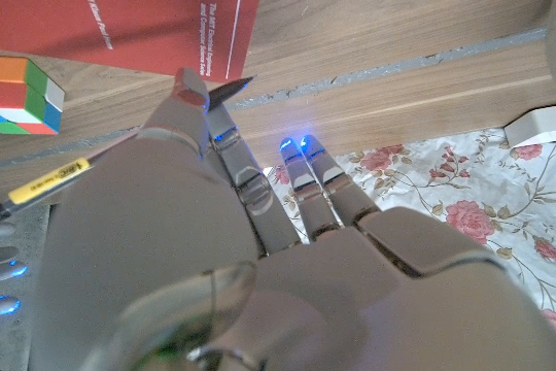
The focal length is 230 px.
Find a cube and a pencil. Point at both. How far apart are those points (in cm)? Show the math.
Cube: pixel (10, 93), depth ≈ 21.0 cm
Pencil: pixel (62, 177), depth ≈ 11.7 cm
Offset in the image plane ≈ 15.4 cm
Depth offset = 21.0 - 11.7 = 9.3 cm
Total distance = √(offset in the image plane² + depth offset²) = √(15.4² + 9.3²) = 18.0 cm
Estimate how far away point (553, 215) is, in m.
0.420
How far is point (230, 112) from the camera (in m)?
0.336
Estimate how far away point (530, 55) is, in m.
0.281
